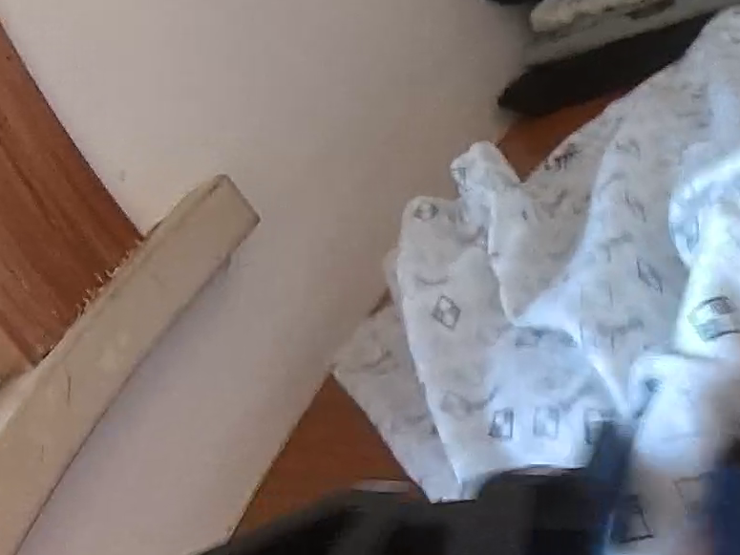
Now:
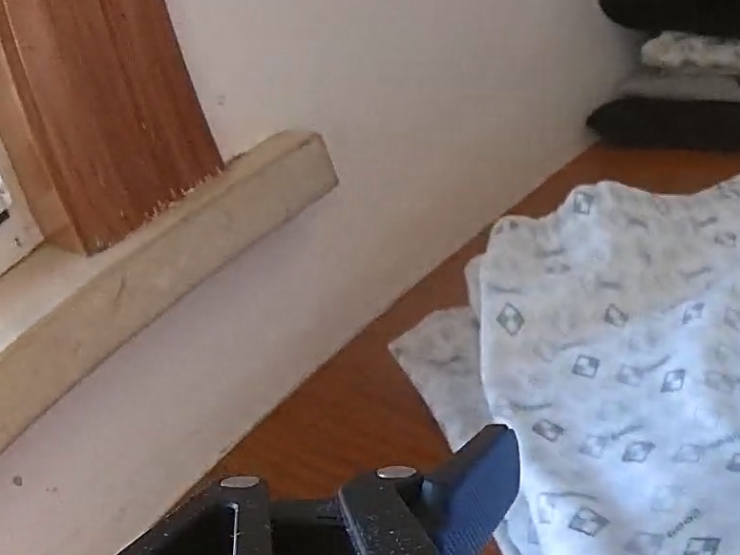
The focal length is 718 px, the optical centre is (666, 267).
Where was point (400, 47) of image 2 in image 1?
[287, 78]
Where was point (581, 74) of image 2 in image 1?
[477, 59]
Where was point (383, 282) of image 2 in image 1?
[338, 312]
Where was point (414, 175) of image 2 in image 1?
[338, 198]
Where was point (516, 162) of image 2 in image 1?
[438, 160]
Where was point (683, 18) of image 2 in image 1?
out of view
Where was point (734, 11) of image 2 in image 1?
out of view
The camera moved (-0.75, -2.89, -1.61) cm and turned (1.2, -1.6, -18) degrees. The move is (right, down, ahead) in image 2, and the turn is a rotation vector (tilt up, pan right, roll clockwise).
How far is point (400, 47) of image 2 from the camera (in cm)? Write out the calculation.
Same point in image 1: (287, 78)
Lens distortion: too large to triangulate
Depth by eye ≈ 34.5 cm
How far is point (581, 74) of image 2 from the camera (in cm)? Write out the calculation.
Same point in image 1: (477, 59)
Lens distortion: too large to triangulate
Depth by eye ≈ 49.0 cm
